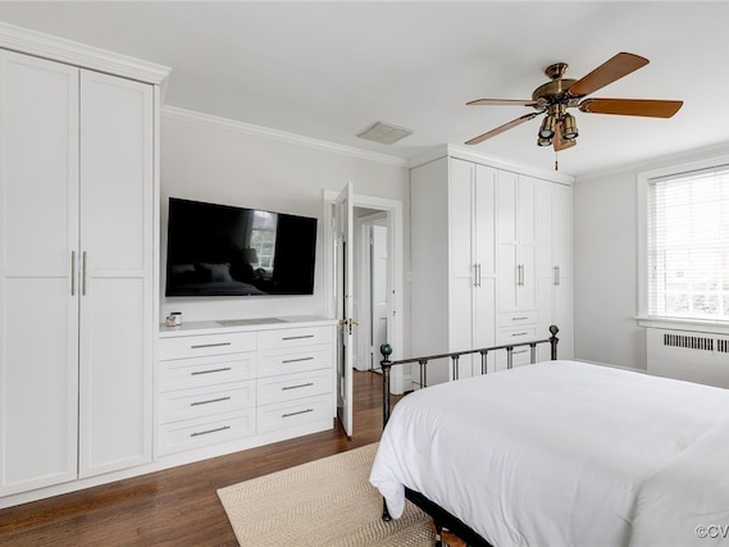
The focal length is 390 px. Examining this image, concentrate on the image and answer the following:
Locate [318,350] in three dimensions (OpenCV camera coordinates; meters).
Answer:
(-0.38, 0.64, 3.25)

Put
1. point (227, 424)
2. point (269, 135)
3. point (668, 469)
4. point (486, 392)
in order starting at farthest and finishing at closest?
1. point (269, 135)
2. point (227, 424)
3. point (486, 392)
4. point (668, 469)

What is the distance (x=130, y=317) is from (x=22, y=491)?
1066mm

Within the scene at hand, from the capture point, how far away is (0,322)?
2.10 metres

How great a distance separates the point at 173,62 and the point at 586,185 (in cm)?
482

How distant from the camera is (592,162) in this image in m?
4.48

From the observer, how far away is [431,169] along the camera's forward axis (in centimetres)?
416

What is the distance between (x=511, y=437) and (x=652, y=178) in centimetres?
438

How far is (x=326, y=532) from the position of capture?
1.94 m

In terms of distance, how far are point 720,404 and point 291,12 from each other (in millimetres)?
2762

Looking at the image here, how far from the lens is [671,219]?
4299 millimetres

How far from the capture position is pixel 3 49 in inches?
83.9

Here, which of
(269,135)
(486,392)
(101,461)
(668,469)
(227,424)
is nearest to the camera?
(668,469)

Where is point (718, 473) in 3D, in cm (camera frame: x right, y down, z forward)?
(98, 56, 108)

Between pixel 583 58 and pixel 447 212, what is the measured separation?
180 centimetres

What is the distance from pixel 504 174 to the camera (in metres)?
4.43

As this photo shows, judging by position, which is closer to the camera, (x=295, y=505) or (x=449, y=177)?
(x=295, y=505)

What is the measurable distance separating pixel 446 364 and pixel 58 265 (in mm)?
3252

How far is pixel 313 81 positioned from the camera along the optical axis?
268 cm

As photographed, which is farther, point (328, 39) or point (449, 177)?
point (449, 177)

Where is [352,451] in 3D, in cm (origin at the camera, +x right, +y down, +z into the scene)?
(-8, 131, 286)

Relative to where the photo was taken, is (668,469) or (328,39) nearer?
(668,469)

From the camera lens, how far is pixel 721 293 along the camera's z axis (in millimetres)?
3922
